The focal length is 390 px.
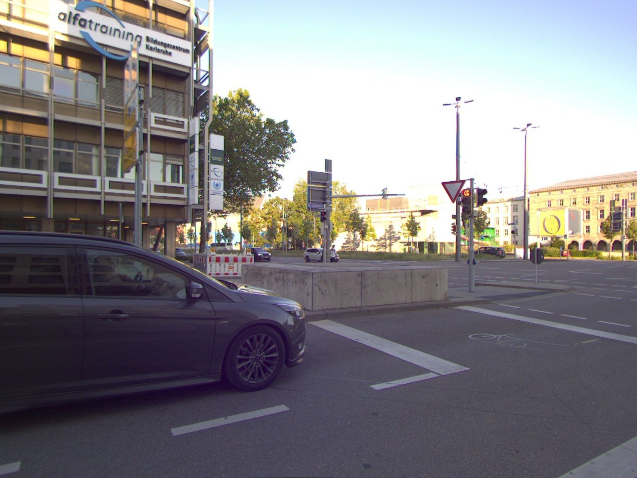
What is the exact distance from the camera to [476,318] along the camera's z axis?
7566 millimetres

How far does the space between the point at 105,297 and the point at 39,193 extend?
21.5m

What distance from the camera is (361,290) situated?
831 cm

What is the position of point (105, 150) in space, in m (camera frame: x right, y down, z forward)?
(-13.71, -5.47, 24.49)

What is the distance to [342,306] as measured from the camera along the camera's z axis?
799 cm

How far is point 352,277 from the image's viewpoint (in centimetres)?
819

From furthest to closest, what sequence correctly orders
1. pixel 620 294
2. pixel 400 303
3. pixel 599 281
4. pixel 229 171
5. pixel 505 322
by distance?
pixel 229 171 > pixel 599 281 > pixel 620 294 > pixel 400 303 > pixel 505 322

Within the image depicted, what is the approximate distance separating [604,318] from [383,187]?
2462 cm

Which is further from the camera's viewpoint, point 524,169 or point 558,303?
point 524,169

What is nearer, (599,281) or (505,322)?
(505,322)

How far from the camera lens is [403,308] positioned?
27.8 ft

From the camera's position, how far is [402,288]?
9.02 metres

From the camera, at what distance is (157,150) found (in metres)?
24.5

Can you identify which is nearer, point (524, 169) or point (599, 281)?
point (599, 281)

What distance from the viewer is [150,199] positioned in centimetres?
2317

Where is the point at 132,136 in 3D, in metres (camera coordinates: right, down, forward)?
(-3.83, -2.04, 7.88)

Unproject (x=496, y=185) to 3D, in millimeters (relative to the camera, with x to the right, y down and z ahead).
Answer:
(18467, -5331, 42075)

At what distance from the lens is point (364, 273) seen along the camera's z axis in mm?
8337

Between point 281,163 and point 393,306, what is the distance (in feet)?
91.9

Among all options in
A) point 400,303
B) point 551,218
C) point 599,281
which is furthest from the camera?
point 551,218

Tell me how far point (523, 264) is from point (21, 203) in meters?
30.2

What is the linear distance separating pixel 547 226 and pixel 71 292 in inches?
3309

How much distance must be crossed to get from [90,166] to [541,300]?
23276 mm
